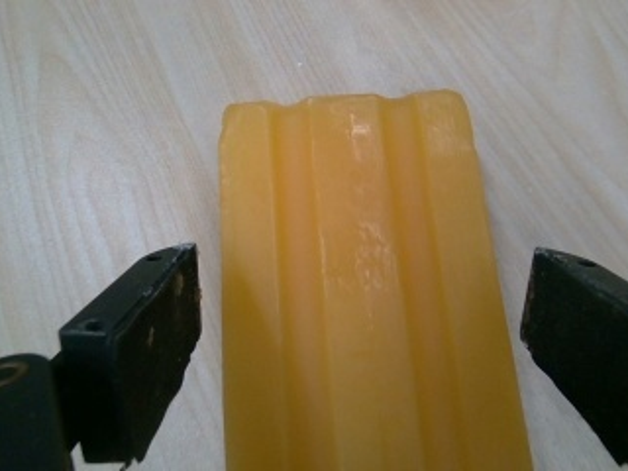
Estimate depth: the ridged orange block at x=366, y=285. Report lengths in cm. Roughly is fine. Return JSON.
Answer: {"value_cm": 11}
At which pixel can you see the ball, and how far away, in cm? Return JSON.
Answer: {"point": null, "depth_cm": null}
